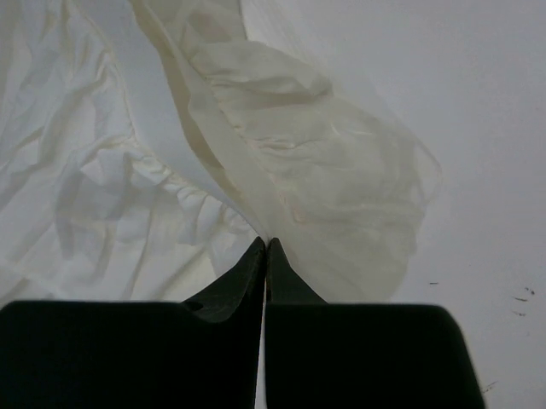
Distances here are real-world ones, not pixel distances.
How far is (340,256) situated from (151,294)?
16.3 centimetres

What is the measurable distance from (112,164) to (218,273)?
119 millimetres

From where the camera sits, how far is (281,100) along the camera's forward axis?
0.852 feet

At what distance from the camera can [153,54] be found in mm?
251

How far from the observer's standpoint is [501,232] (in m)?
0.287

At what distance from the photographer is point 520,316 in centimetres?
29.8

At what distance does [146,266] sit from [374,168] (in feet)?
0.672

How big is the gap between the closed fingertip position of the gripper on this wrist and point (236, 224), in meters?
0.127

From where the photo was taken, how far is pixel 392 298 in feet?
0.965

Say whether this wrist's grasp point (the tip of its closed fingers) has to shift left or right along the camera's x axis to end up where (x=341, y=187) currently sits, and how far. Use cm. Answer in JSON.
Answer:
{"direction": "right", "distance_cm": 5.4}

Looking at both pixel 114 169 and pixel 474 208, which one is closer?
pixel 114 169

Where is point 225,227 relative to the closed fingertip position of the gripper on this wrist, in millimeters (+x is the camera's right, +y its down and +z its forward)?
(-39, 2, 123)

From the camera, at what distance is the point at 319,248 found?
27.6 cm

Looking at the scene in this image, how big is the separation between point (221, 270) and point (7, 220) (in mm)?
182

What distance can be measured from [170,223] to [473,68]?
27.5 cm

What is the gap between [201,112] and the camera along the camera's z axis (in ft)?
0.843

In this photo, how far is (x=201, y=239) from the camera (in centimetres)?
27.2

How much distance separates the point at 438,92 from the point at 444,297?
17.7 cm

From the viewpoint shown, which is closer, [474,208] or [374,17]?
[374,17]

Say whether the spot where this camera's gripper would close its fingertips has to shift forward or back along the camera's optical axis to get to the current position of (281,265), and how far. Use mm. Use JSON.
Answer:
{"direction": "back", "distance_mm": 41}

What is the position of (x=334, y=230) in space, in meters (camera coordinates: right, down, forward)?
(0.044, 0.023, 0.274)

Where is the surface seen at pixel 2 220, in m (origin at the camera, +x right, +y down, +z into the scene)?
(-0.230, 0.015, 0.274)

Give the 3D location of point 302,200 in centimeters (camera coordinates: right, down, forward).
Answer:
(1.7, -0.1, 26.7)

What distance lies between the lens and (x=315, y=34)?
26.3 cm

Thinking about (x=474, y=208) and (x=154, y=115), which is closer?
(x=154, y=115)
